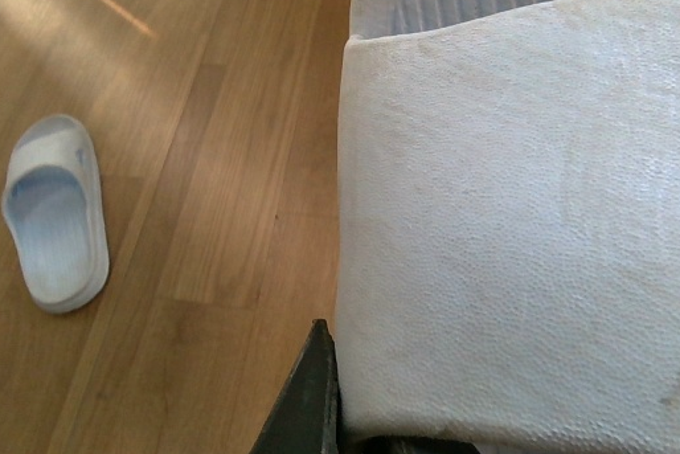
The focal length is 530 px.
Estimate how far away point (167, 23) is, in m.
0.700
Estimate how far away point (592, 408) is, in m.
0.060
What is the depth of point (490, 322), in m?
0.066
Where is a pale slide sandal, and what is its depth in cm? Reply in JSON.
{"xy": [50, 196], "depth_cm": 56.8}
